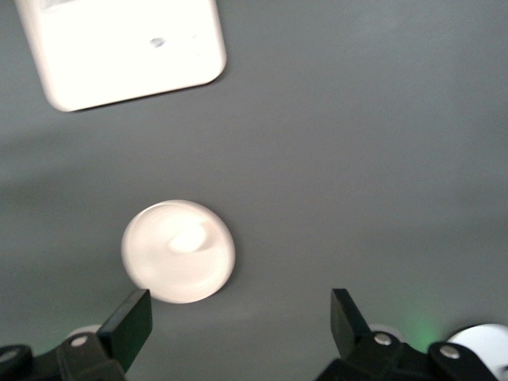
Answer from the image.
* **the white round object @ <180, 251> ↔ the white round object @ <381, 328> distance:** 0.413 m
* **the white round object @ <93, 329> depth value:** 0.621 m
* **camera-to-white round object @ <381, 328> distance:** 0.589 m
